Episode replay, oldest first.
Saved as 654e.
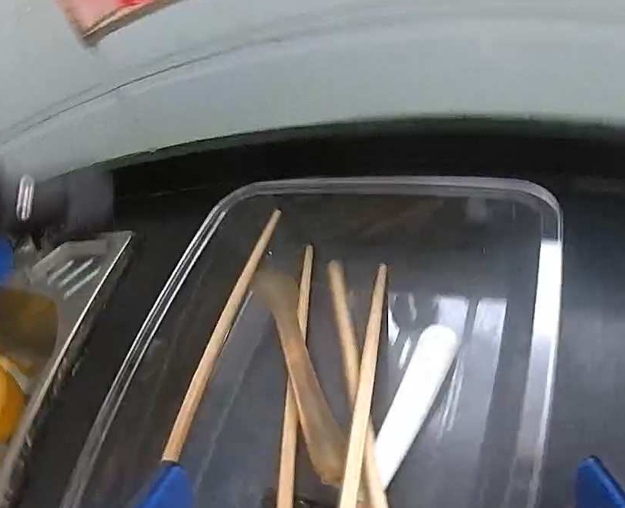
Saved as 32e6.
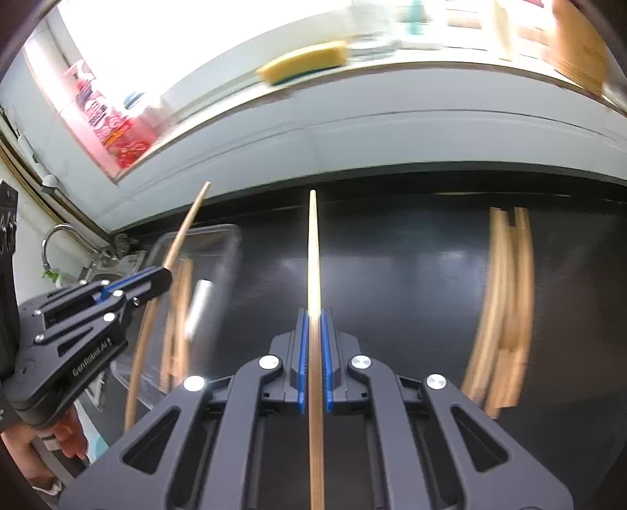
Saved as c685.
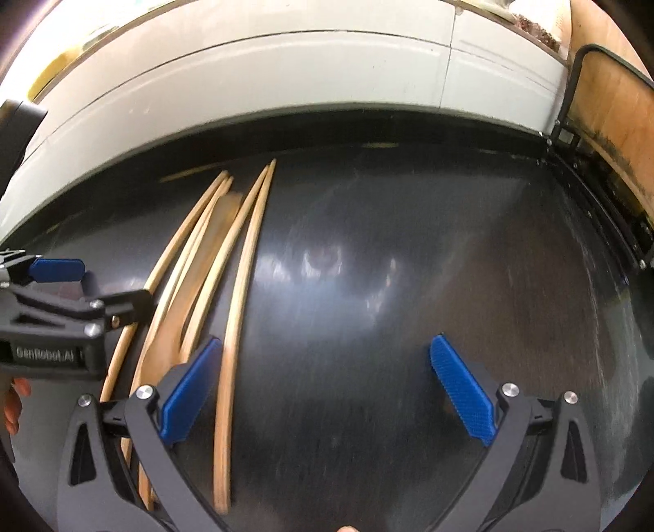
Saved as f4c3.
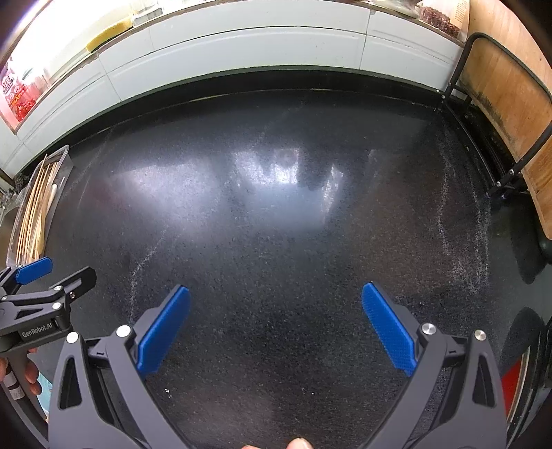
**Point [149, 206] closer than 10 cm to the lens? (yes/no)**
No

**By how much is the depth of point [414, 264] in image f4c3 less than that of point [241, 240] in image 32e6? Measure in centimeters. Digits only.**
18.8

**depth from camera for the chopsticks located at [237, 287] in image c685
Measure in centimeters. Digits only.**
14.1

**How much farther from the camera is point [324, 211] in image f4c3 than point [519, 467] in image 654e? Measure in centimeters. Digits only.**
7.1

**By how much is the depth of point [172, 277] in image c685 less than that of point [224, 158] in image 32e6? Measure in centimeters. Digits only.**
15.9

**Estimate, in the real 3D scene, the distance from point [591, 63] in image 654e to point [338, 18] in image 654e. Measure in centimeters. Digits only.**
18.2

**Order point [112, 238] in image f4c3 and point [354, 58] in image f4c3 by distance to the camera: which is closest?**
point [112, 238] in image f4c3

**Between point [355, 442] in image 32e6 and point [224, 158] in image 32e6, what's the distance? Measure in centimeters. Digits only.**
37.4

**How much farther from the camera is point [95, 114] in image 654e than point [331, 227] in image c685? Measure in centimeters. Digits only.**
31.3

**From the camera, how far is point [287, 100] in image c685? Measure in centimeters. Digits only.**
18.7

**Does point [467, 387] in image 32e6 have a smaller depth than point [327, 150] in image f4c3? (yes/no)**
Yes

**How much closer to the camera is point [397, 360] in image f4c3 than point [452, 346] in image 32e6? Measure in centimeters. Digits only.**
12.7

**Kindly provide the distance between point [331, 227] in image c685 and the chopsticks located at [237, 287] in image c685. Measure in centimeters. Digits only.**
7.5

